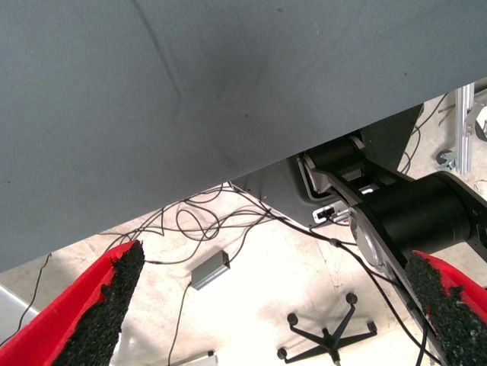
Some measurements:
Please tell me how long the small grey box is.
Roughly 0.23 m
Planning a pinch grasp on the small grey box: how wide is it?
Roughly 0.10 m
What's the z-distance of the small grey box from the camera?
Roughly 1.45 m
